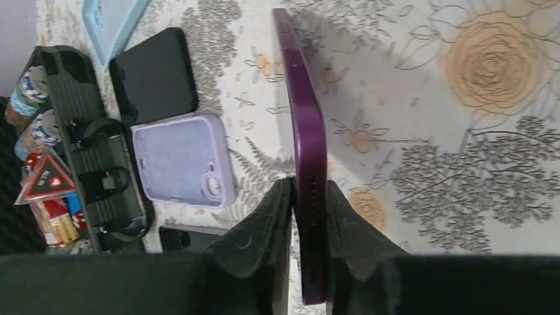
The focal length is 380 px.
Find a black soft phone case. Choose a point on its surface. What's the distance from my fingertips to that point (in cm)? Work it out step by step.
Where the fingertips would meet: at (310, 187), depth ≈ 14.9 cm
Black soft phone case: at (152, 72), depth ≈ 34.3 cm
Ahead = object depth − fingertip depth = 34.3 − 14.9 = 19.4 cm
Right of the fingertips ≈ -14.5 cm
Down from the fingertips ≈ -7.8 cm
Total distance = √(ahead² + right² + down²) = √(19.4² + (-14.5)² + (-7.8)²) = 25.4 cm
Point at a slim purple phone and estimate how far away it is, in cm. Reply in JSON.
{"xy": [309, 135], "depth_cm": 9.5}
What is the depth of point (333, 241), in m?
0.089
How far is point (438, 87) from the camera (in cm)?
17.5
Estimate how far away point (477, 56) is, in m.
0.161
